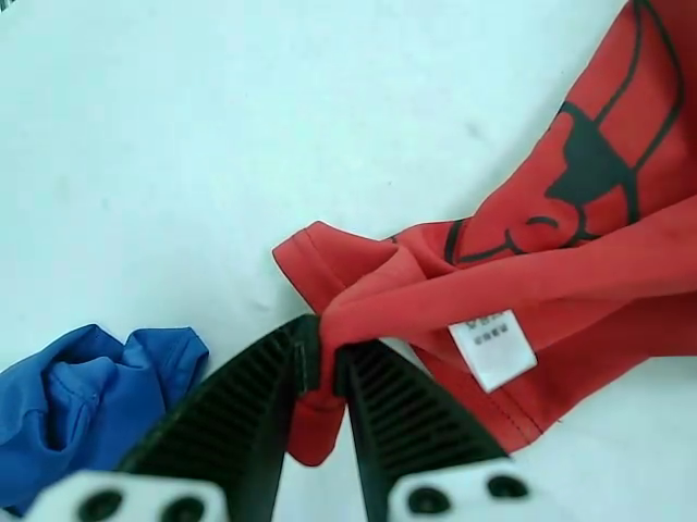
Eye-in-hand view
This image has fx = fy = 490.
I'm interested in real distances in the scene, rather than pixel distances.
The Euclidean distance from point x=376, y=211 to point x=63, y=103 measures 23.1 centimetres.
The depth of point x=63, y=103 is 31.9 centimetres.
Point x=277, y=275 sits 24.3 centimetres from the camera.
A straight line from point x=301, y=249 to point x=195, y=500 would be 13.5 centimetres long.
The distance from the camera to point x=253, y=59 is 26.5 centimetres.
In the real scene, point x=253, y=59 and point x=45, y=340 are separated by 20.7 centimetres, point to point.
